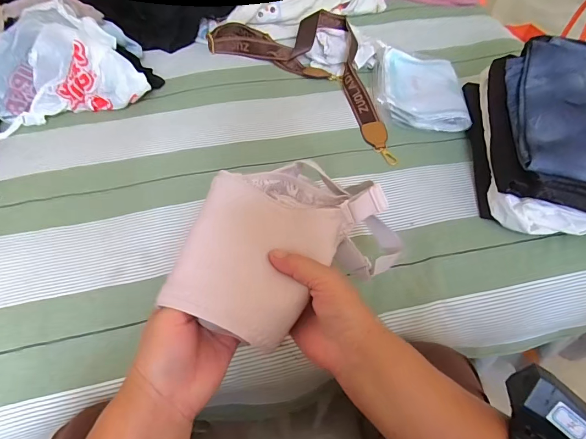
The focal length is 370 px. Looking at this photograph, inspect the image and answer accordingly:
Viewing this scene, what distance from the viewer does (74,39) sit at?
608mm

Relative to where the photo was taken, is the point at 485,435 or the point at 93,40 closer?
the point at 485,435

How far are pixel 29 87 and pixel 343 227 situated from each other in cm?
60.9

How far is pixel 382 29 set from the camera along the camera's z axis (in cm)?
81.2

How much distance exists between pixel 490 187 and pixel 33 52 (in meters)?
0.76

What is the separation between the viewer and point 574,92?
20.79 inches

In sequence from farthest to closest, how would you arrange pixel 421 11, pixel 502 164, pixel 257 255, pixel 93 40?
pixel 421 11
pixel 93 40
pixel 502 164
pixel 257 255

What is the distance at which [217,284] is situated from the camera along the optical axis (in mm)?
291

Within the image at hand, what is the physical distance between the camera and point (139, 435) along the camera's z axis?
0.24 m

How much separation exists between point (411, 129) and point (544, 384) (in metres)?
0.49

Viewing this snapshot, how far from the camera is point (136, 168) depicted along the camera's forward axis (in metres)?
0.57

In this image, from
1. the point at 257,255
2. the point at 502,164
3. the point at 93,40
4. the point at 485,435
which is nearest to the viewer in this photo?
the point at 485,435

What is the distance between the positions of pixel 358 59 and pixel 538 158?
1.365ft

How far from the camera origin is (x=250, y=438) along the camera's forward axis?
694 millimetres

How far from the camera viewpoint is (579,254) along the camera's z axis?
0.53m

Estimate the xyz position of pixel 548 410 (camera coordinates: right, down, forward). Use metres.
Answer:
(0.162, 0.121, 0.237)

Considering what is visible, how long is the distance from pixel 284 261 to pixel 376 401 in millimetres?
127

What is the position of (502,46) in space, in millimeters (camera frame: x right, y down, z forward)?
(450, -372, 808)

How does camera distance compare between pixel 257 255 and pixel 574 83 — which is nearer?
pixel 257 255

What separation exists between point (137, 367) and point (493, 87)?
25.25 inches

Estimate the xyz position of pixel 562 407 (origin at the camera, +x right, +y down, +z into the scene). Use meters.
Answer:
(0.170, 0.119, 0.236)

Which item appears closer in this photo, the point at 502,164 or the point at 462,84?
the point at 502,164

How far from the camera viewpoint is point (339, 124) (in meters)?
0.67
